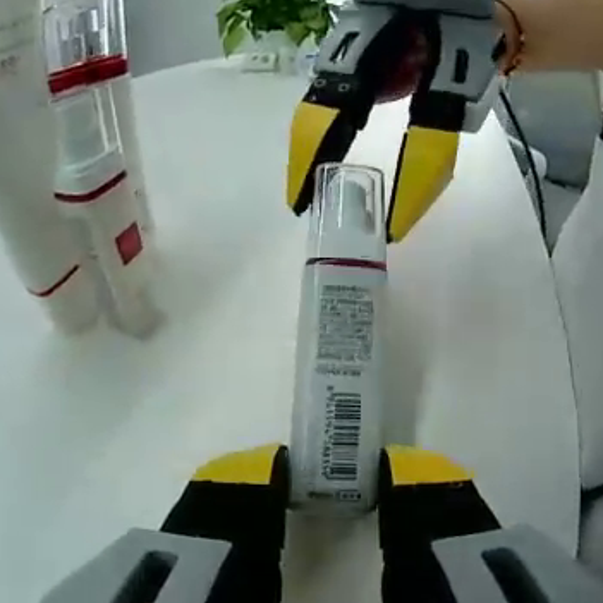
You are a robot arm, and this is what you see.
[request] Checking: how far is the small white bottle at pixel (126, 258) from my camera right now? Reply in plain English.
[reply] Close to 151 mm.
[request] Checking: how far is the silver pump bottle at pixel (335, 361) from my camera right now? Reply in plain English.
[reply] Close to 109 mm.
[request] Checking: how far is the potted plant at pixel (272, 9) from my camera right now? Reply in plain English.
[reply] Close to 822 mm.
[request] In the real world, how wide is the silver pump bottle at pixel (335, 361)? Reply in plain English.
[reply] Best guess: 27 mm.
